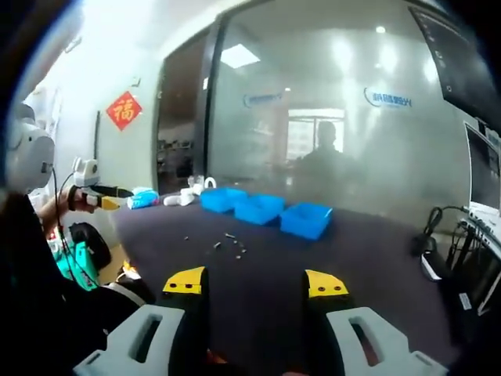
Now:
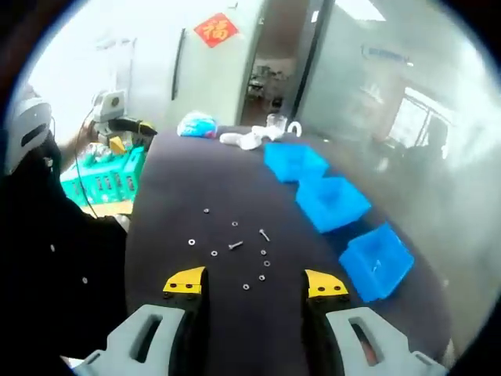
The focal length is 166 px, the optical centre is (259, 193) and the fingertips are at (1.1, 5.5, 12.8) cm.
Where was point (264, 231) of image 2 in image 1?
[228, 233]
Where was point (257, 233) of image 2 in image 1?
[225, 236]
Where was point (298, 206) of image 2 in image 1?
[238, 219]
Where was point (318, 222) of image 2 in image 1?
[257, 219]
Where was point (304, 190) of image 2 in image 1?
[239, 208]
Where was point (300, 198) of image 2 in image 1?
[238, 214]
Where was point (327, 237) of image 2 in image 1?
[267, 225]
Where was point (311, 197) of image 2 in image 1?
[246, 208]
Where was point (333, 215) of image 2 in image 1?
[267, 211]
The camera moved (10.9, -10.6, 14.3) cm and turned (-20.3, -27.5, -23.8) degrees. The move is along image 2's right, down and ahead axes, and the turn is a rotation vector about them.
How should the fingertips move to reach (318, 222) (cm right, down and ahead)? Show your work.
Same point in image 1: (257, 219)
Lens distortion: small
Corrected for the turn = (257, 219) rotated by (20.3, 27.5, 23.8) degrees = (343, 175)
Parallax in y = 175 − 222 = -47 px
Pixels from centre = 175 − 193 = -18 px
Depth = (focal length × move down − pixels from centre × move ahead) / parallax = (166 × (-10.6) − (-18) × 14.3) / (-47) = (-1759.6 − (-257.4)) / (-47) = -1502.2 / (-47) = 32.0 cm
Right of the camera ≈ 12.1 cm
Down from the camera ≈ 5.8 cm
From the fingertips = (right, down, depth) − fingertips = (12.1, 5.8, 32.0) − (1.1, 5.5, 12.8) = (11.0, 0.3, 19.2) cm
Is that point where the fingertips would close? no
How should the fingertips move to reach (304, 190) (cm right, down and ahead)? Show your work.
Same point in image 1: (239, 208)
Lens distortion: small
Corrected for the turn = (239, 208) rotated by (20.3, 27.5, 23.8) degrees = (329, 155)
Parallax in y = 155 − 190 = -35 px
Pixels from centre = 155 − 193 = -38 px
Depth = (focal length × move down − pixels from centre × move ahead) / parallax = (166 × (-10.6) − (-38) × 14.3) / (-35) = (-1759.6 − (-543.4)) / (-35) = -1216.2 / (-35) = 34.7 cm
Right of the camera ≈ 9.7 cm
Down from the camera ≈ -0.6 cm
From the fingertips = (right, down, depth) − fingertips = (9.7, -0.6, 34.7) − (1.1, 5.5, 12.8) = (8.6, -6.1, 21.9) cm
Is that point where the fingertips would close? no
